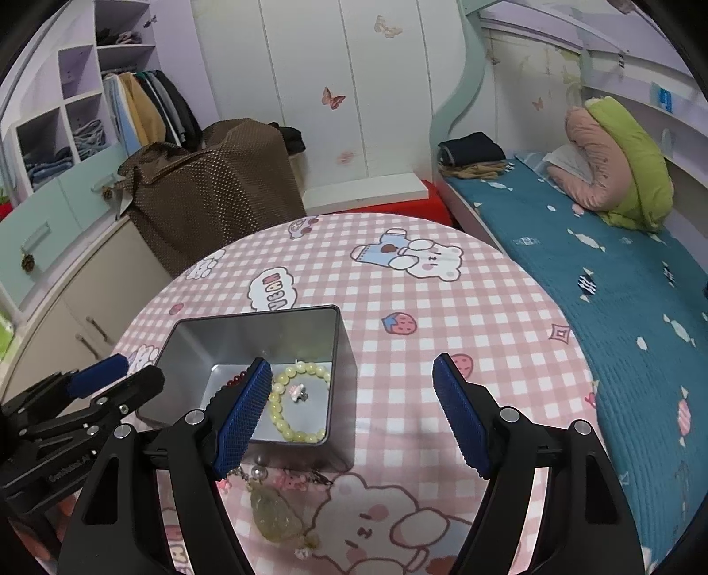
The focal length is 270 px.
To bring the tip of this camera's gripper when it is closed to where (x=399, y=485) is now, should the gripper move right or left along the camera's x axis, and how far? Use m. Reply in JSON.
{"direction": "right", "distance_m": 0.031}

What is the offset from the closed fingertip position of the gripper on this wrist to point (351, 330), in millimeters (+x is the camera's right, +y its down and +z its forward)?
(-1, -3, 122)

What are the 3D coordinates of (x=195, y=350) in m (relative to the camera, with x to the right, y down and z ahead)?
(-0.141, 0.052, 0.216)

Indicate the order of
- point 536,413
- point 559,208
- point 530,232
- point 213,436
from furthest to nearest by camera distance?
point 559,208 > point 530,232 > point 536,413 > point 213,436

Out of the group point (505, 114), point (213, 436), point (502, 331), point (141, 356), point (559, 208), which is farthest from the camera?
point (505, 114)

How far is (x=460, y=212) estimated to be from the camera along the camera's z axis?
113.1 centimetres

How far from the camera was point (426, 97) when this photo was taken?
44.74 inches

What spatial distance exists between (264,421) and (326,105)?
58.11 inches

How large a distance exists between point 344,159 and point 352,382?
57.63 inches

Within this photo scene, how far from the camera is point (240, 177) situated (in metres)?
0.75

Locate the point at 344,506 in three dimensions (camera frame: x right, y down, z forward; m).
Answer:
(-0.004, 0.137, 0.137)

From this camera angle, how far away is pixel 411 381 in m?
0.20

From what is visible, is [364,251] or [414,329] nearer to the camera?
[414,329]

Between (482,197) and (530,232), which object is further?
(482,197)

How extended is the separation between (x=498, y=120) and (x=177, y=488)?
5.821 feet

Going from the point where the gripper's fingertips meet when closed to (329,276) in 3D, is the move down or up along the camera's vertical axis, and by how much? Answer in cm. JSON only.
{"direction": "up", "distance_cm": 5.7}

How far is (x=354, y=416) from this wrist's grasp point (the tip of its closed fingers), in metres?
0.07

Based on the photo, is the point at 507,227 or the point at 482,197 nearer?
the point at 507,227

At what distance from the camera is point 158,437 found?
2.45 inches

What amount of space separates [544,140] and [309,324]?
6.154 ft

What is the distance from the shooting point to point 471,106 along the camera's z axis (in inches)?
44.63

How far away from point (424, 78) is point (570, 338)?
4.824 ft

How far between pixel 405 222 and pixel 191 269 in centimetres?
35.5

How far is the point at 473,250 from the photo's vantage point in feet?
1.00

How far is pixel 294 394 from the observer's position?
0.662ft

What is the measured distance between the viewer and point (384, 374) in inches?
8.28

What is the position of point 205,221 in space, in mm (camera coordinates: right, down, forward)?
(-466, -235, 773)
